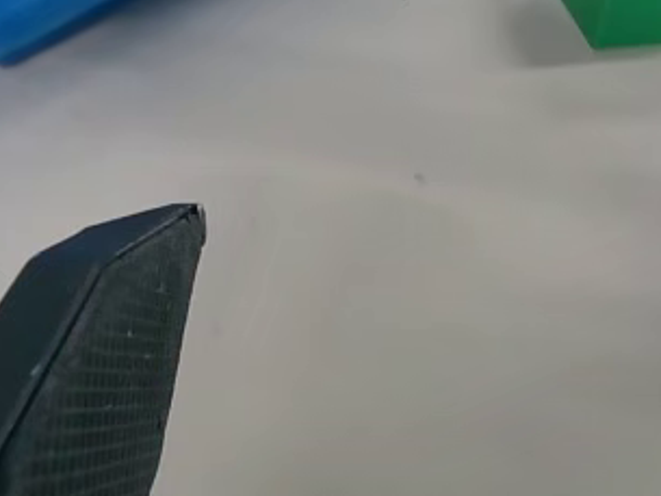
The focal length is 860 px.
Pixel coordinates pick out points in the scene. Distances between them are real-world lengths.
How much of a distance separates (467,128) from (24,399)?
12.3 centimetres

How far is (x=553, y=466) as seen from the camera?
0.383ft

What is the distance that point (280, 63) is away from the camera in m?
0.184

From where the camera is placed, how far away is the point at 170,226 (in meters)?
0.094

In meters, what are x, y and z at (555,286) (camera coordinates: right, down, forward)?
(0.037, 0.007, 0.139)

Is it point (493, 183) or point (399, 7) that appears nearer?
point (493, 183)

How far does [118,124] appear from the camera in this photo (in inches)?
6.78

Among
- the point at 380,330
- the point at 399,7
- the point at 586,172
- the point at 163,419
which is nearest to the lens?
the point at 163,419

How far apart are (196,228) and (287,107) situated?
0.078 m

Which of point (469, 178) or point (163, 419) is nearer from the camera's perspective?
point (163, 419)

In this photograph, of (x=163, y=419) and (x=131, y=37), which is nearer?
(x=163, y=419)

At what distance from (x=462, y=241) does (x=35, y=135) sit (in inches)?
3.38

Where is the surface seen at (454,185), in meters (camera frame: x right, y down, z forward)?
(0.023, -0.012, 0.159)

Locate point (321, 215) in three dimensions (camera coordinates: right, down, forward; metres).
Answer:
(-0.001, -0.006, 0.153)

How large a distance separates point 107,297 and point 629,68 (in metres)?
0.146

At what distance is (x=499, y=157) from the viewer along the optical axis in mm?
165

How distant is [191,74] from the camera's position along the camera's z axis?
182 millimetres

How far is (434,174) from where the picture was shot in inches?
6.32

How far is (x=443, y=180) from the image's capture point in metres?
0.160

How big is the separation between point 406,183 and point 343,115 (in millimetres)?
23

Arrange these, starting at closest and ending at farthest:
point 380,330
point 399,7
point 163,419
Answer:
point 163,419
point 380,330
point 399,7

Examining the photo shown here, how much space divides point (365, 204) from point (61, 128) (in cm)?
6.3

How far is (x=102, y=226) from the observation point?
89 millimetres
